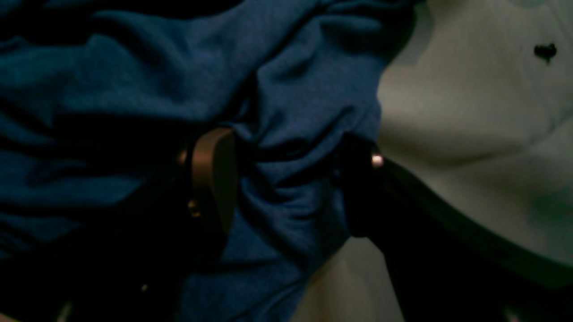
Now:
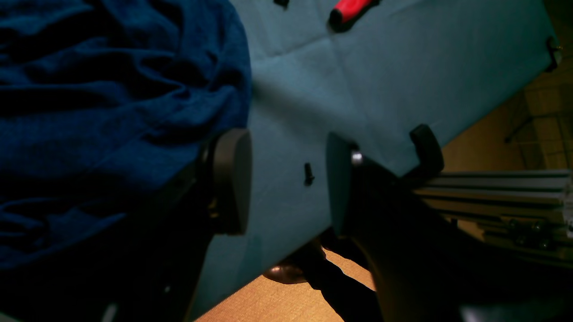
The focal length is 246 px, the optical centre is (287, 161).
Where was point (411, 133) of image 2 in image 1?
out of view
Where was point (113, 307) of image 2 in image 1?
on the gripper
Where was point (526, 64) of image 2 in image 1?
out of view
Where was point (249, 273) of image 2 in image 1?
out of view
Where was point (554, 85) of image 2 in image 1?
out of view
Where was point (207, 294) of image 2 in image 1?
out of view
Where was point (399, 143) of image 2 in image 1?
out of view
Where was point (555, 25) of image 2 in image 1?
out of view
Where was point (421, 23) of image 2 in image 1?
out of view
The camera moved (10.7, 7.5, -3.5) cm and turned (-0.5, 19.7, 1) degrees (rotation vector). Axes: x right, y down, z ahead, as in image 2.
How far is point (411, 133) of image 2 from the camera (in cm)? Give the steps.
Same point in image 1: out of view, so can't triangulate
Depth by eye ≈ 28.4 cm
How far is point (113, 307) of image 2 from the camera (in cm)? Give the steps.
Same point in image 1: it moves with the camera, so can't triangulate
Depth by eye ≈ 4.6 cm
